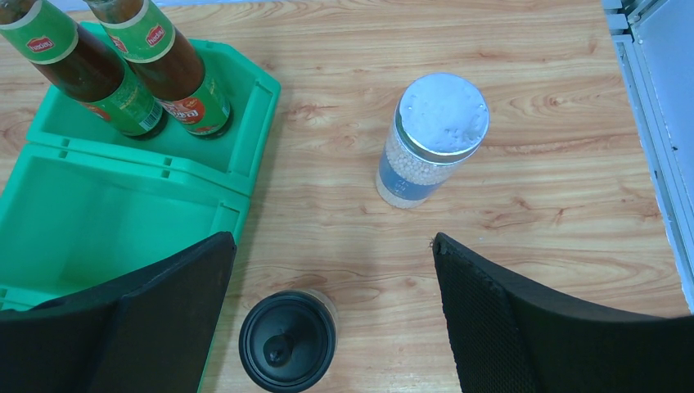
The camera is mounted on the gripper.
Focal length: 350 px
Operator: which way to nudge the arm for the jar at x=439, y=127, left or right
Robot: For alignment with the jar at x=439, y=127, the direction of travel is right.
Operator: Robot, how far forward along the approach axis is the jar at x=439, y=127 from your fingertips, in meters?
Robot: Moving straight along its axis, the tool tip reaches the level of the jar at x=439, y=127 after 0.09 m.
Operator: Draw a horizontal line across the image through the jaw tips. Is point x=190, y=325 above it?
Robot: No.
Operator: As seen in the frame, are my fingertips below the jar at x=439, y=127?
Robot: Yes.
